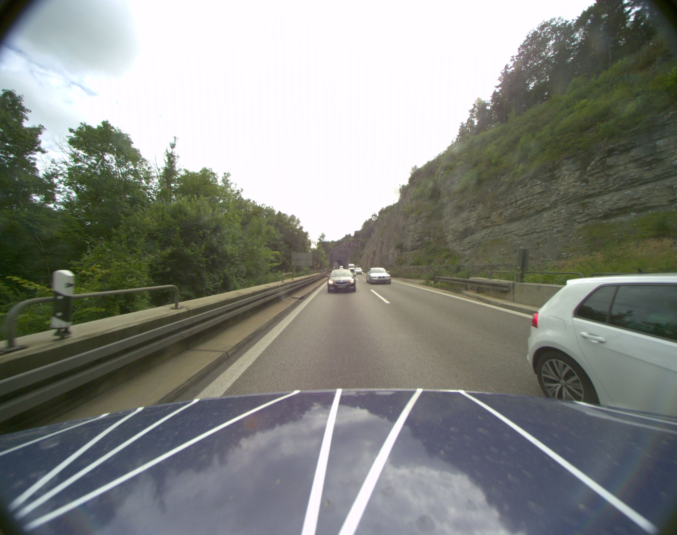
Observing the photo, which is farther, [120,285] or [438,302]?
[438,302]

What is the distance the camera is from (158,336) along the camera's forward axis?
11.2 feet

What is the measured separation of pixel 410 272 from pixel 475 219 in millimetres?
10831

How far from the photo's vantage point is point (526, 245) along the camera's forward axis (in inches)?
932

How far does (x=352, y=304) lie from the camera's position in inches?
422

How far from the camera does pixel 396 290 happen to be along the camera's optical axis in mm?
15918

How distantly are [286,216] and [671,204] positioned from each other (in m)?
42.3

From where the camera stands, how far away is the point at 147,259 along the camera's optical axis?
1028 centimetres

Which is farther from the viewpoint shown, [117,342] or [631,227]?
[631,227]

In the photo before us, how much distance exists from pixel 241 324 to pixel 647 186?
28.6m

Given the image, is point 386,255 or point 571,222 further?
point 386,255

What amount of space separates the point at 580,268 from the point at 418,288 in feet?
28.5

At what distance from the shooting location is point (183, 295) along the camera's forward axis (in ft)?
37.5

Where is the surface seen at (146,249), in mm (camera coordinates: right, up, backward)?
(-8803, 931, -10800)

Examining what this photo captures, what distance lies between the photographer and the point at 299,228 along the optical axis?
41.6 m

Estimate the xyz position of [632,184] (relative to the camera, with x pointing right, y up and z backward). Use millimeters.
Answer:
(22220, 6501, -18046)

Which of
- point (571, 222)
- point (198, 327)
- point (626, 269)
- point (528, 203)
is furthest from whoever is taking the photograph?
point (528, 203)

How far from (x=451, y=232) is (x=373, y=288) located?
24834 mm

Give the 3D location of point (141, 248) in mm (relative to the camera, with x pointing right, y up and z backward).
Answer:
(-9019, 982, -10790)

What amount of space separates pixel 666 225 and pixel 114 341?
1051 inches

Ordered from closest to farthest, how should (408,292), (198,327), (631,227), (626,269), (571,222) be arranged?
(198,327) → (626,269) → (408,292) → (631,227) → (571,222)

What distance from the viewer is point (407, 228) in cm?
4486

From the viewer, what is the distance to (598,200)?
772 inches
